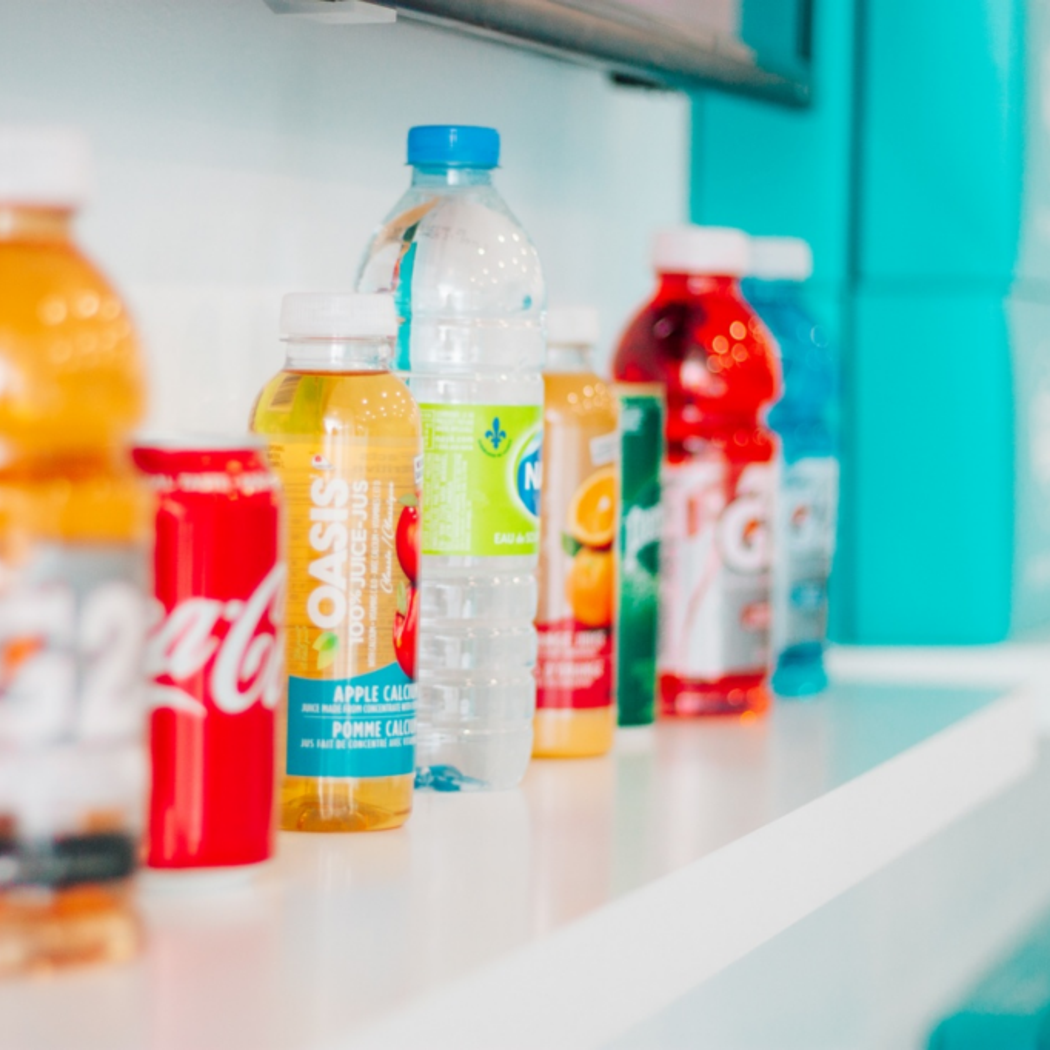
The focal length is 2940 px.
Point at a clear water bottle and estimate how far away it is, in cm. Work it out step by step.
Pixel: (471, 451)
Opposite edges: (453, 130), (485, 787)
Size in pixels = sqrt((485 - 453)^2 + (787 - 130)^2) = 658 px
True size: about 25.2 cm
Distance = focal length * true size / size in pixels = 2940 * 25.2 / 658 = 112.6 cm
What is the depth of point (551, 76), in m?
1.45
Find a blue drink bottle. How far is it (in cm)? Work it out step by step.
Pixel: (801, 464)
Opposite edges: (789, 237), (807, 695)
Size in pixels = sqrt((807 - 789)^2 + (695 - 237)^2) = 458 px
True size: about 21.6 cm
Distance = focal length * true size / size in pixels = 2940 * 21.6 / 458 = 138.7 cm
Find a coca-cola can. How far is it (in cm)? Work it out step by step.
Pixel: (211, 650)
Opposite edges: (211, 864), (214, 442)
Size in pixels = sqrt((214 - 211)^2 + (864 - 442)^2) = 422 px
True size: about 13.2 cm
Distance = focal length * true size / size in pixels = 2940 * 13.2 / 422 = 92.0 cm
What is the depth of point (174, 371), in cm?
114.1
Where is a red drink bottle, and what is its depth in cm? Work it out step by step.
Pixel: (708, 468)
Opposite edges: (699, 227), (722, 710)
Size in pixels = sqrt((722 - 699)^2 + (710 - 227)^2) = 484 px
True size: about 21.1 cm
Distance = focal length * true size / size in pixels = 2940 * 21.1 / 484 = 128.2 cm
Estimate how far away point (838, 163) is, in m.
1.58
